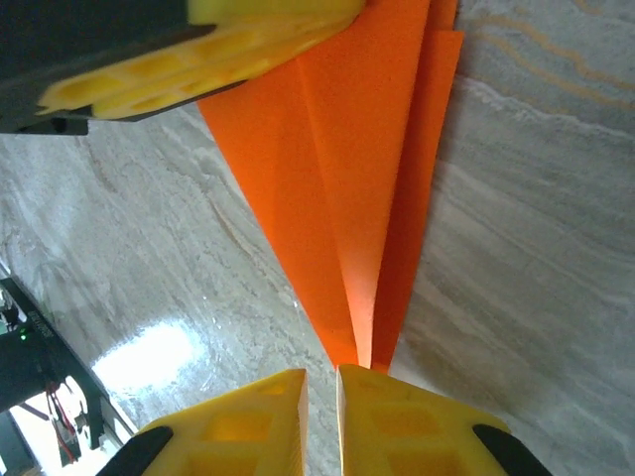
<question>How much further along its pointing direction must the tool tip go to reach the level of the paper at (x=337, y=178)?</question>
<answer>0.022 meters.</answer>
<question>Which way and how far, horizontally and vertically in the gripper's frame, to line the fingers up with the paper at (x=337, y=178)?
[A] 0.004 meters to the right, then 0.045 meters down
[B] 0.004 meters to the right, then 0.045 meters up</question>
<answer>[B] 0.004 meters to the right, then 0.045 meters up</answer>
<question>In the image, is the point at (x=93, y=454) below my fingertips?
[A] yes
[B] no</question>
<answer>[A] yes</answer>
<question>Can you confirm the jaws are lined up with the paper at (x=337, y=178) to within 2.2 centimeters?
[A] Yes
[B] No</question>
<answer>[B] No</answer>
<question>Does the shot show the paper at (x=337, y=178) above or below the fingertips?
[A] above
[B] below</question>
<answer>[A] above</answer>
